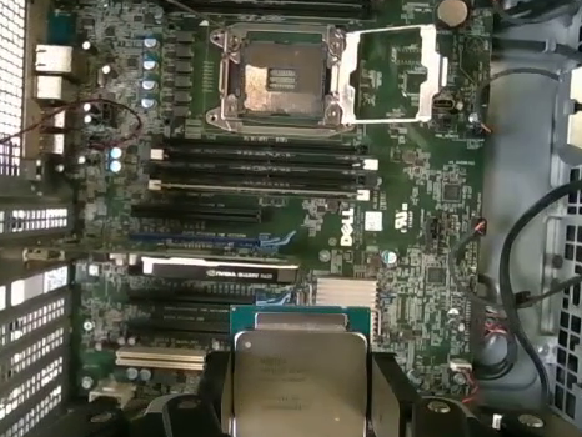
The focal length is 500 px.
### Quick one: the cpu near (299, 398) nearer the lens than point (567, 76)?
yes

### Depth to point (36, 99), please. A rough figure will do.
12 inches or so.

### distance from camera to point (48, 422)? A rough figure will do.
Point (48, 422) sits about 12 inches away.

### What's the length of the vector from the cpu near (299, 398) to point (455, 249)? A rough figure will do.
Best guess: 9 inches.

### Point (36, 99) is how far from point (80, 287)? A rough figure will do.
5 inches or so.

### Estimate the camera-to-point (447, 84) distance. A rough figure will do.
It's about 14 inches away.

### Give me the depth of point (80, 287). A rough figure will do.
Around 14 inches.

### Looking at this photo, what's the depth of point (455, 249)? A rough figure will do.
I'd estimate 14 inches.

